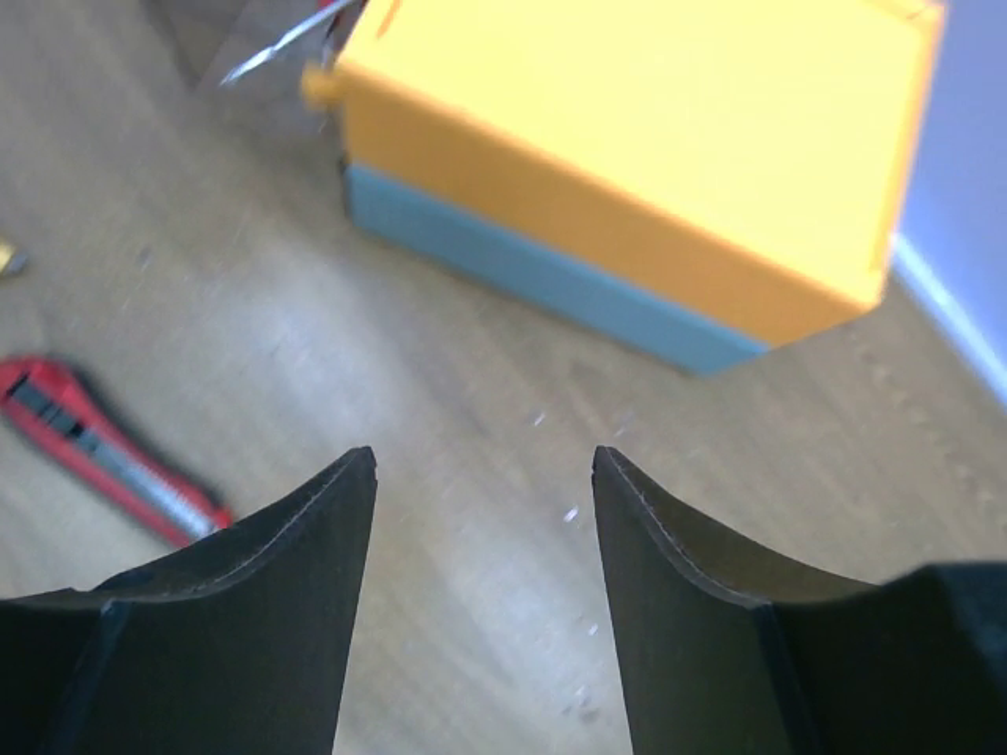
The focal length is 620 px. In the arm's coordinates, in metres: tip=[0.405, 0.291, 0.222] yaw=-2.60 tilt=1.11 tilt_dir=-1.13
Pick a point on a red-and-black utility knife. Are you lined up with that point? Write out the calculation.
Red-and-black utility knife: pixel (47, 401)
Going straight down, the gripper lands at: (421, 497)
Offset right in the image ≈ -0.185 m
Offset up in the image ≈ 0.045 m
Image right, in the arm's axes = (cos(yaw), sin(yaw)) = (cos(-2.60), sin(-2.60)) = (-0.857, -0.516)
Image up, in the arm's axes = (-sin(yaw), cos(yaw)) = (0.516, -0.857)
Move = offset right * image right + offset up * image up = -0.185 * (-0.857, -0.516) + 0.045 * (0.516, -0.857) = (0.182, 0.057) m
New position = tip + move = (0.405, 0.291) + (0.182, 0.057) = (0.587, 0.348) m
Length of the move = sqrt(0.182^2 + 0.057^2) = 0.191 m
Lined up (within 0.02 m)? 0.191 >= 0.02, so no
